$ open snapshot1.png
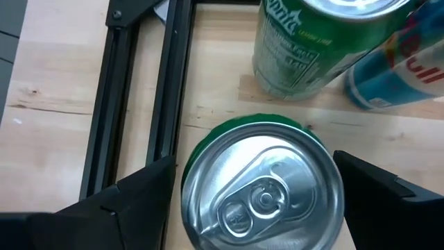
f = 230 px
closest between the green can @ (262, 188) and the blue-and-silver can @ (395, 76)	The green can.
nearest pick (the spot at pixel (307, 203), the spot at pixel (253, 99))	The spot at pixel (307, 203).
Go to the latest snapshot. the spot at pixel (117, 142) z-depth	8.0 inches.
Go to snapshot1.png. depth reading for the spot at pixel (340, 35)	3.4 inches.
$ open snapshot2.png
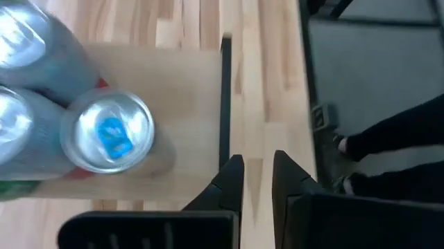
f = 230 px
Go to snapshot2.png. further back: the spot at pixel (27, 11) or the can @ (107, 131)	The spot at pixel (27, 11).
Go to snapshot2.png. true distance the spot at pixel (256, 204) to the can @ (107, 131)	13.0 inches.
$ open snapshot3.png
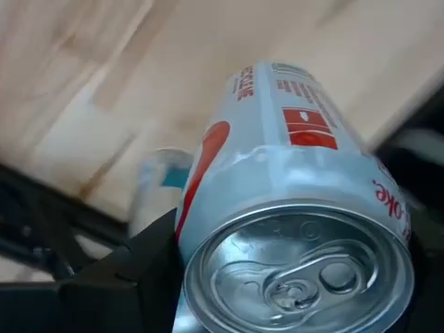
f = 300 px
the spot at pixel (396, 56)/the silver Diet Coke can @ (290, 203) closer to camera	The silver Diet Coke can @ (290, 203).
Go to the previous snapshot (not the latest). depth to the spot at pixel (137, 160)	5.4 inches.
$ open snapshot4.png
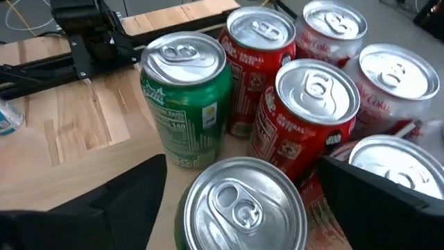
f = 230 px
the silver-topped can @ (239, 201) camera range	3.9 inches.
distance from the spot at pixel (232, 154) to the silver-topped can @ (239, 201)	5.8 inches.
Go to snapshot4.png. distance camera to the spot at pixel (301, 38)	7.3 inches.
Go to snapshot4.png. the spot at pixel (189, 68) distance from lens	5.6 inches.
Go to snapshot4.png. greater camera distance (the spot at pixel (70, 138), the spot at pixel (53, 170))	The spot at pixel (70, 138).
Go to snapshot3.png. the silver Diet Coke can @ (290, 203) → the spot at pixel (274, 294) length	1.2 inches.
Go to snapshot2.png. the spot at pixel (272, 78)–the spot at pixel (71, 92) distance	14.6 inches.
